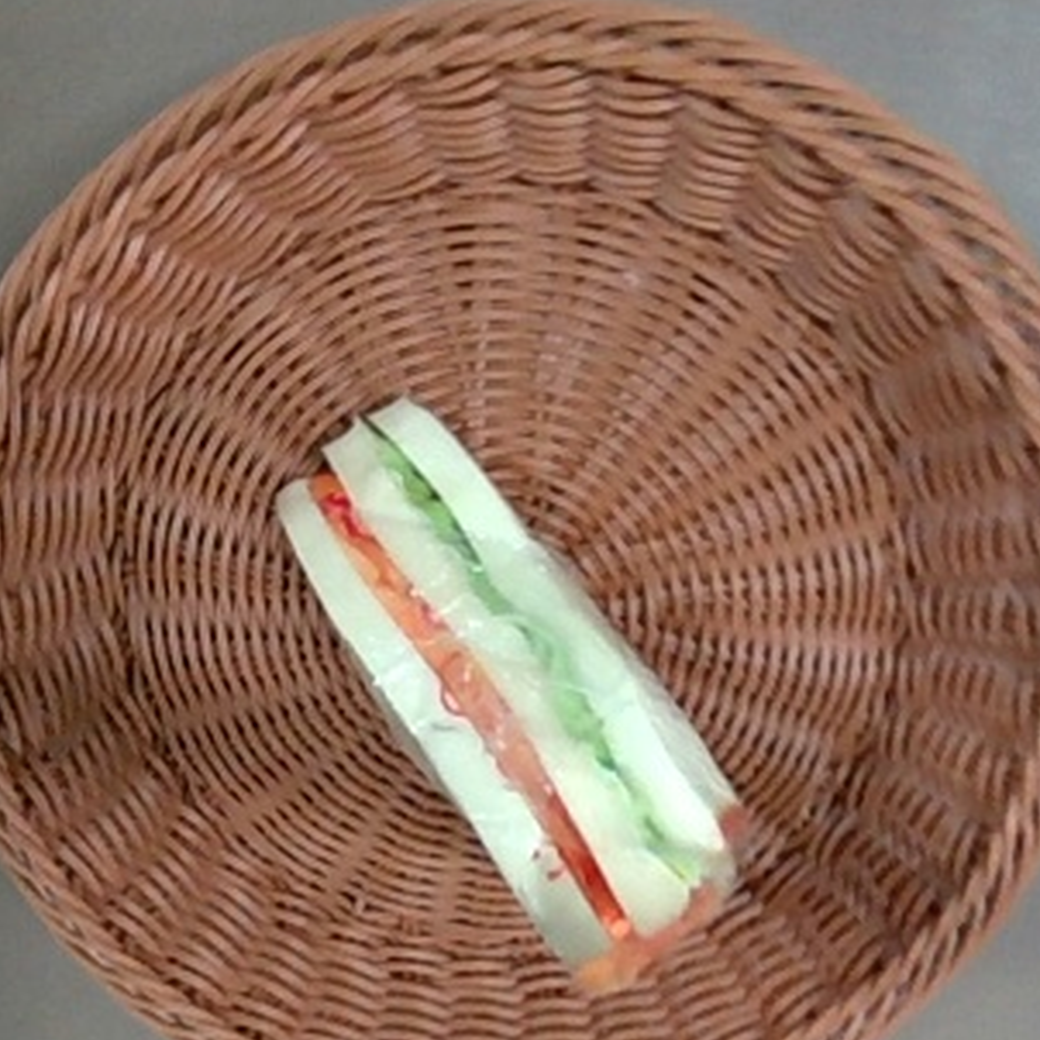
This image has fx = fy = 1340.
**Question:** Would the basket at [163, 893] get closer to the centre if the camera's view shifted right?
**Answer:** no

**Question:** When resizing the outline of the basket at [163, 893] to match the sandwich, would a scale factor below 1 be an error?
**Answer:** no

